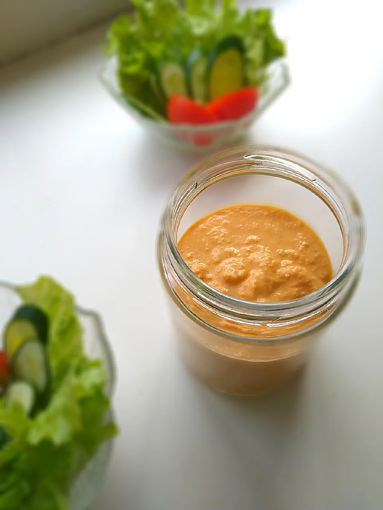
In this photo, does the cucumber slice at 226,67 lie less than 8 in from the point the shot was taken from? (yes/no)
no
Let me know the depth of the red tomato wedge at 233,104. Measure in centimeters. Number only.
37.1
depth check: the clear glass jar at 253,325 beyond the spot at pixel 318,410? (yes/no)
no
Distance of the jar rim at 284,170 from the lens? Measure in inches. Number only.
12.1
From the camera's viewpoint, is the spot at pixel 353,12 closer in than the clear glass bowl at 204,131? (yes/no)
no
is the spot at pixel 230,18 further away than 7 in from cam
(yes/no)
yes
